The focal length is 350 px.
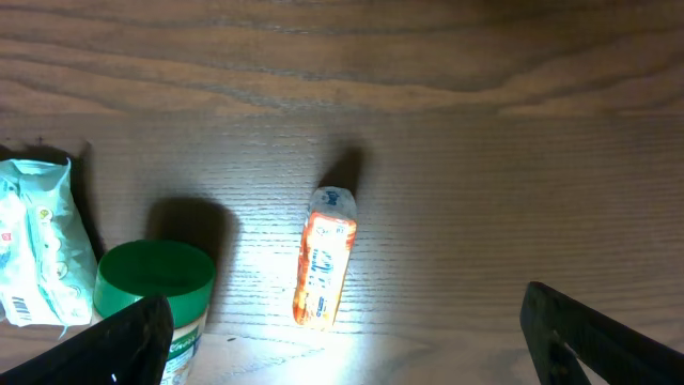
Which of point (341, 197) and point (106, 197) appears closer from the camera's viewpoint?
point (341, 197)

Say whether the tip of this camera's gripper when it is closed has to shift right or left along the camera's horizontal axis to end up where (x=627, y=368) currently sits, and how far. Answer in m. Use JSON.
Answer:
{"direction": "right", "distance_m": 0.051}

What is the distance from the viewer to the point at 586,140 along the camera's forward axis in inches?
8.91

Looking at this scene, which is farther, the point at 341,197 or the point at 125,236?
the point at 125,236

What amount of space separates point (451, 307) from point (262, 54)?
223mm

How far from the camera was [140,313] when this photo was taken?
0.08 m

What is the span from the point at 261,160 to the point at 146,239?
10.4 centimetres

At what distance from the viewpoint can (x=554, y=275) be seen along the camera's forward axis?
0.834ft

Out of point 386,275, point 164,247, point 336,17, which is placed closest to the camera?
point 336,17

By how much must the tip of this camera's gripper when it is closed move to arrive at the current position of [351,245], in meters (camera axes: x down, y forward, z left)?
(-0.005, 0.096, -0.007)

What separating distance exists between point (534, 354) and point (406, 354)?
0.674 feet

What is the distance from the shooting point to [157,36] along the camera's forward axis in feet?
0.69

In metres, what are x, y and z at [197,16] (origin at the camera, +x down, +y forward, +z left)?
(-0.105, 0.207, 0.085)

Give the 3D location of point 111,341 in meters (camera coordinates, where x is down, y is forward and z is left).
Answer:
(0.032, 0.072, 0.048)

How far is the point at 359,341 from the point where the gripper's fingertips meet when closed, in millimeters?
196

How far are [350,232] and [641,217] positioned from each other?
21.4 centimetres

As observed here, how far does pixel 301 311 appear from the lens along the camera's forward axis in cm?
20.1

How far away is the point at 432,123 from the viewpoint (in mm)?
224

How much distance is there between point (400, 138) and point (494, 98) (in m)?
0.06

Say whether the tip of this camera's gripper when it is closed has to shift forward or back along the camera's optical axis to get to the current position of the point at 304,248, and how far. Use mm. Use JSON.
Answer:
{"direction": "forward", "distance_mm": 99}

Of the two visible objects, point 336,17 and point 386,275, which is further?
point 386,275

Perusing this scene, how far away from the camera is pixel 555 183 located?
0.23 m

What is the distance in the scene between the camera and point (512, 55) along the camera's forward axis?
0.695 feet

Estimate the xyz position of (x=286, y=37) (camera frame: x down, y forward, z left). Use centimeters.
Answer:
(-9.3, 21.0, 3.1)

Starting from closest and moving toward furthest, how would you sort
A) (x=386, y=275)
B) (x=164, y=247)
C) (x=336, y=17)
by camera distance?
(x=336, y=17) → (x=164, y=247) → (x=386, y=275)

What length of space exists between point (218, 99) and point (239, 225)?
0.282 feet

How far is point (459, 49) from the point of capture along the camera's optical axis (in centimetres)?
21.1
